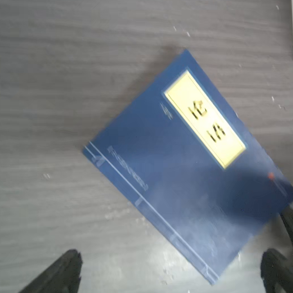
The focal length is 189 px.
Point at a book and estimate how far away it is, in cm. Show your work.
Location: (185, 167)
Edges: (132, 100), (259, 230)
Apparent span = √((259 − 132)² + (230 − 100)²) = 182 px
True span ≈ 18.0 cm
Depth = focal length × true span / apparent span = 189 × 18.0 / 182 = 18.7 cm
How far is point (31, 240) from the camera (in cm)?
16.5
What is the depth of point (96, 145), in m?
0.170
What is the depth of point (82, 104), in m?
0.173
